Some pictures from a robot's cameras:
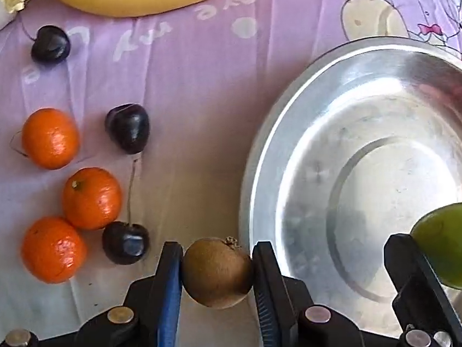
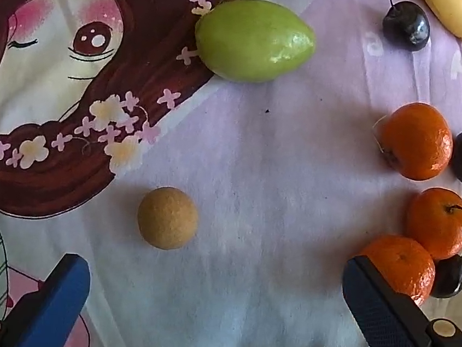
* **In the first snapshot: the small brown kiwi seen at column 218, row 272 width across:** 2cm.
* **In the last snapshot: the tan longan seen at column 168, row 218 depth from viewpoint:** 11cm.
